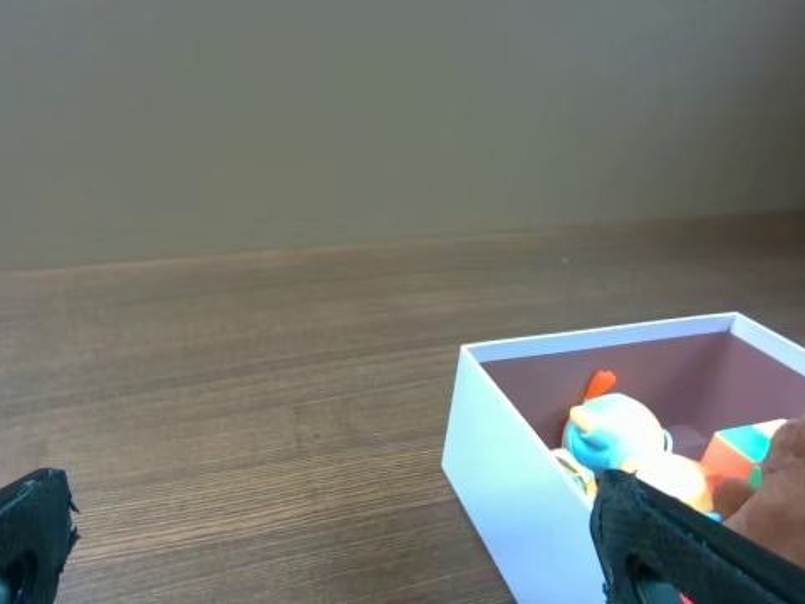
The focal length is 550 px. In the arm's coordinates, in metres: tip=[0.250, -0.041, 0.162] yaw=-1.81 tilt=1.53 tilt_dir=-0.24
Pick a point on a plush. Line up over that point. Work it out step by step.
Plush: at (800, 517)
Going straight down, the gripper lands: below the picture
Gap right in the picture ≈ 0.187 m
Gap up in the picture ≈ 0.080 m
Picture right, in the arm's axes = (cos(yaw), sin(yaw)) = (cos(-1.81), sin(-1.81)) = (-0.237, -0.972)
Picture up, in the arm's axes = (-sin(yaw), cos(yaw)) = (0.972, -0.237)
Move = gap right × picture right + gap up × picture up = 0.187 × (-0.237, -0.972) + 0.080 × (0.972, -0.237) = (0.033, -0.201) m
Goal = tip + move = (0.250, -0.041) + (0.033, -0.201) = (0.283, -0.242) m
Distance to move = √(0.033² + (-0.201)²) = 0.204 m
Lined up already (within 0.02 m)? 0.204 ≥ 0.02, so no
